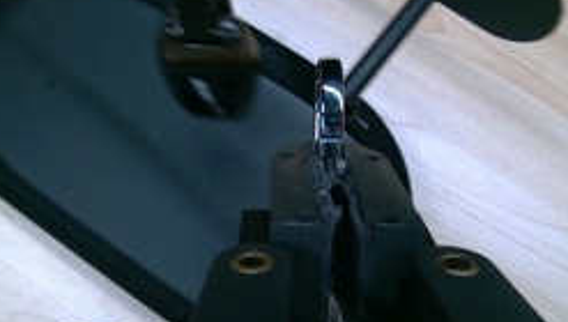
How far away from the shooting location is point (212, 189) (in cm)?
29.0

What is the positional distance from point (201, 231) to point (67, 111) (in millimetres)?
110

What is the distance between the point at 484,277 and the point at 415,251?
0.011m

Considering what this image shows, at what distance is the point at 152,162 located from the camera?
295 millimetres

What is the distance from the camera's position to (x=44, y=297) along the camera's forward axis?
28.1 cm

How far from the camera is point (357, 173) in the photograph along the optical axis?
0.095m

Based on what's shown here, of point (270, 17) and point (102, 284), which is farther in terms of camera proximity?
point (270, 17)

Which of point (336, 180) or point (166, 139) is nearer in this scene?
point (336, 180)

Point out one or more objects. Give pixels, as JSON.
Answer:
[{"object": "silver clip", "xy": [329, 109]}]

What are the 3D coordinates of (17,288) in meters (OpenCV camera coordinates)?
(-0.152, 0.073, 0.283)

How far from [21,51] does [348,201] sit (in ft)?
0.951

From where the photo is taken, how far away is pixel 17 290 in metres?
0.283

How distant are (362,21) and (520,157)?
0.126m

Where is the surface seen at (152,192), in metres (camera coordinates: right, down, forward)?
(-0.076, 0.018, 0.291)

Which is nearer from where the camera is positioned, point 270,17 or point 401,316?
point 401,316

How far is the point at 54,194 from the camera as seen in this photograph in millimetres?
292

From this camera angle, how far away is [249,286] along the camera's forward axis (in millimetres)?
68

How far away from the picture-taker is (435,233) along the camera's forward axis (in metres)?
0.285
